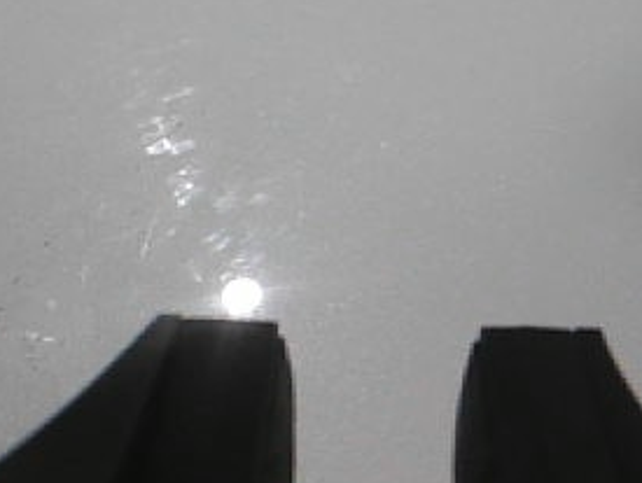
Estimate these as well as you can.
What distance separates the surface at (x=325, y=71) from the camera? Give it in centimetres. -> 47.1
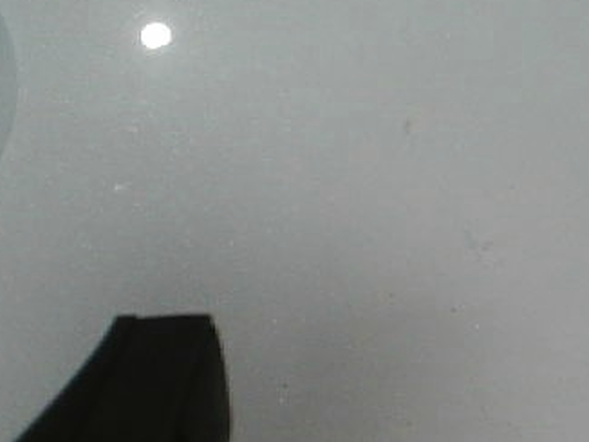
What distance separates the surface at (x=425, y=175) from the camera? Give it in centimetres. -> 37.6
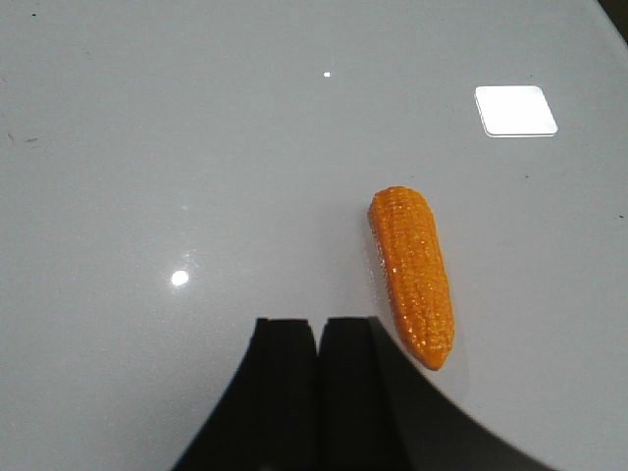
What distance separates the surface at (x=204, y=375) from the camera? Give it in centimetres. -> 32.3
